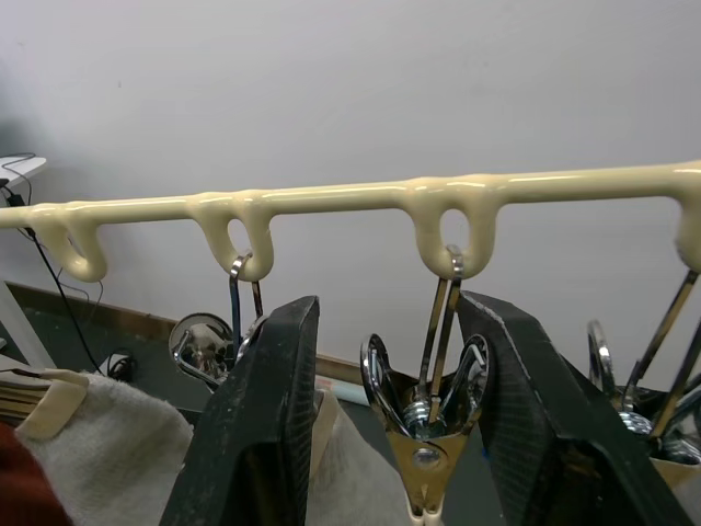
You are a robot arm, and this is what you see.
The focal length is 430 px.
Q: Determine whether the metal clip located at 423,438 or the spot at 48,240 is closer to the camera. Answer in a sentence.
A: For the metal clip located at 423,438 versus the spot at 48,240, closer to the camera is the metal clip located at 423,438.
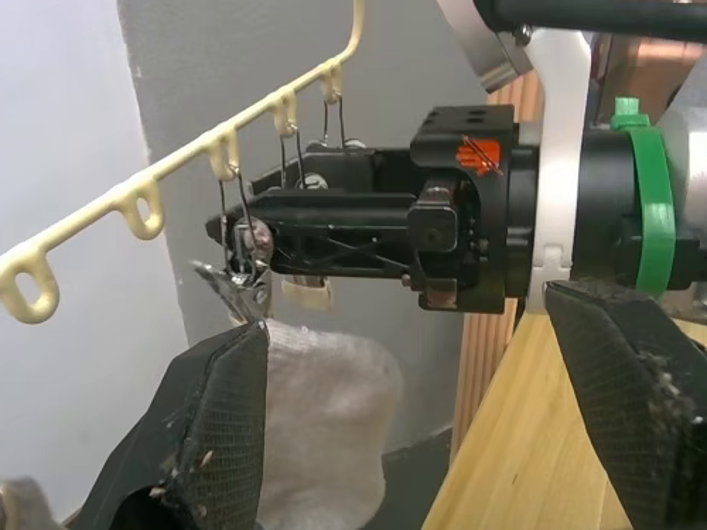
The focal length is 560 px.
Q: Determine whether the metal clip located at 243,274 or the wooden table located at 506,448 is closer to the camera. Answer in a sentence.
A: For the metal clip located at 243,274 versus the wooden table located at 506,448, closer to the camera is the metal clip.
